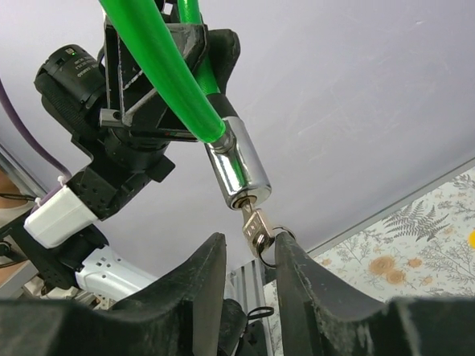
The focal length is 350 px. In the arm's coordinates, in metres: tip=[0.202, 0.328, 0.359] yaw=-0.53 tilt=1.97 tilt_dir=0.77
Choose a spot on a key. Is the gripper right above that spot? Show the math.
Key: pixel (255, 226)
Going straight down, the gripper lands at: (249, 239)
Error right in the image ≈ 0.005 m
Error up in the image ≈ 0.001 m
Image right, in the arm's axes = (cos(yaw), sin(yaw)) = (cos(-0.53), sin(-0.53)) = (0.863, -0.506)
Image up, in the arm's axes = (-sin(yaw), cos(yaw)) = (0.506, 0.863)
Move = error right × image right + error up × image up = 0.005 × (0.863, -0.506) + 0.001 × (0.506, 0.863) = (0.005, -0.002) m
Target = tip + move = (0.202, 0.328) + (0.005, -0.002) = (0.207, 0.326) m
Distance to move = √(0.005² + (-0.002)²) = 0.005 m
Lined up (within 0.02 m)? 0.005 < 0.02, so yes
